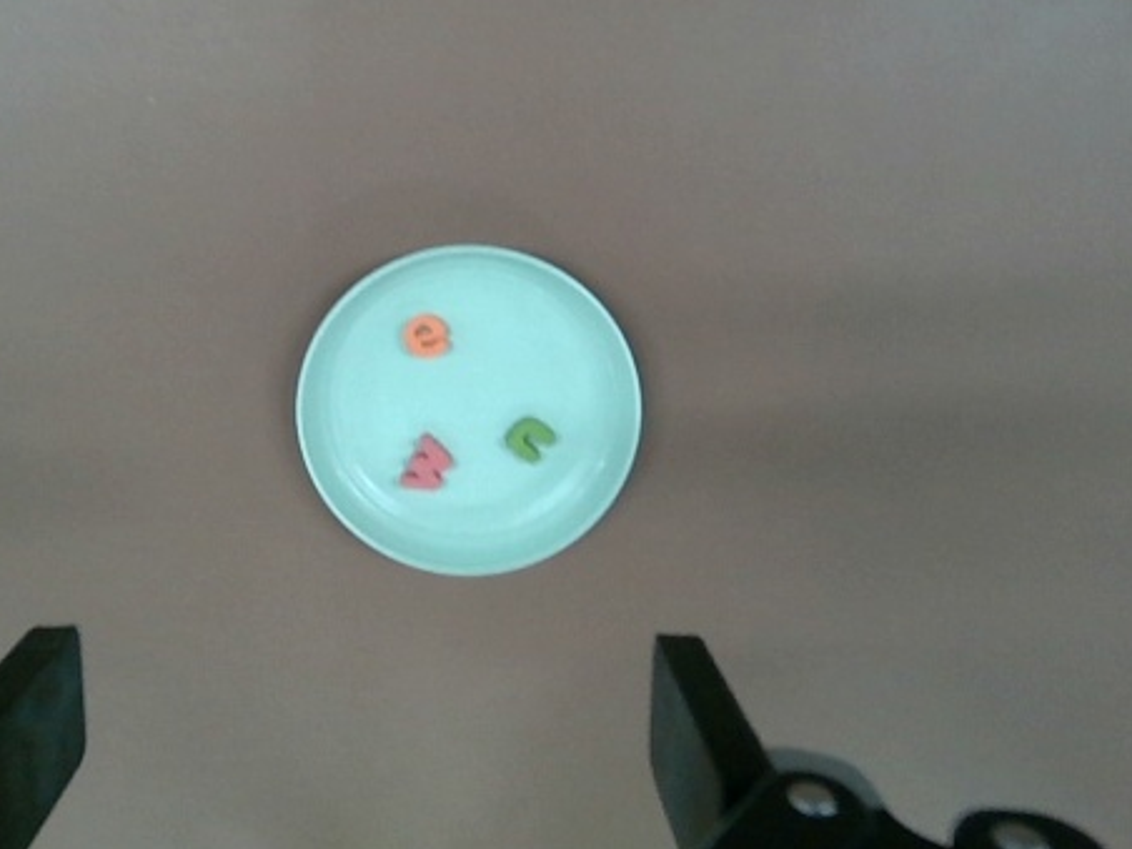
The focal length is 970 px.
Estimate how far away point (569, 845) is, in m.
0.644
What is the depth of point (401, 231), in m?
0.560
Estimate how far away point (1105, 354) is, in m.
0.567
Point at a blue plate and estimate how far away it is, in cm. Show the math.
Location: (542, 354)
Endpoints: (296, 410), (639, 410)
Apparent size = 639 - 296 = 343 px
Physical size ≈ 19.8 cm
Depth = focal length * physical size / apparent size = 970 * 19.8 / 343 = 56.0 cm
